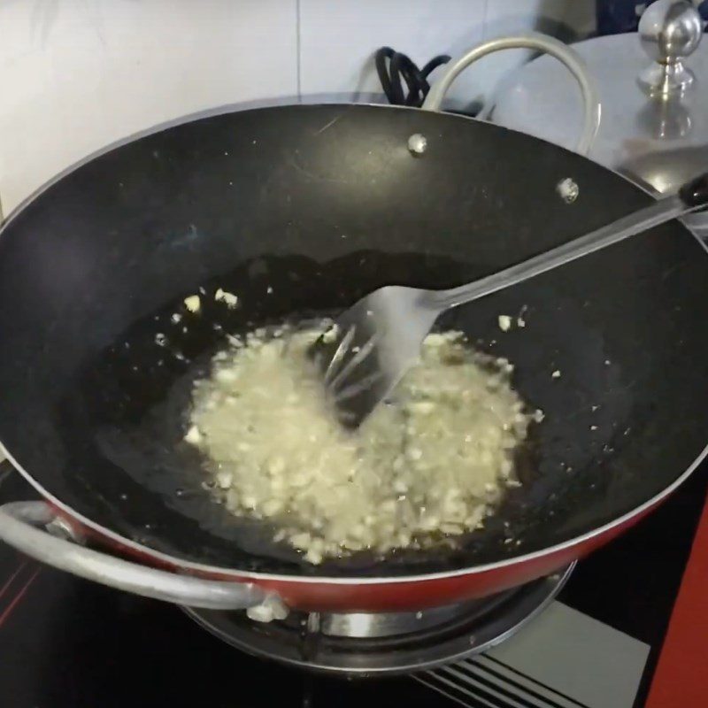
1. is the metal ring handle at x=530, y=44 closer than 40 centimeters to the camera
no
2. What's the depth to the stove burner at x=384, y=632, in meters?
0.651 meters
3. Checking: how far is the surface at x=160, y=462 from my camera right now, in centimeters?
69.2 centimeters
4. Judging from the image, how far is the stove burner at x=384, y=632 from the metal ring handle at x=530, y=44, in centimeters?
34.8 centimeters
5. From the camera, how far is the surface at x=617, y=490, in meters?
0.658 meters
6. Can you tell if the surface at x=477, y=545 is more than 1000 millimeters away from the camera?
no
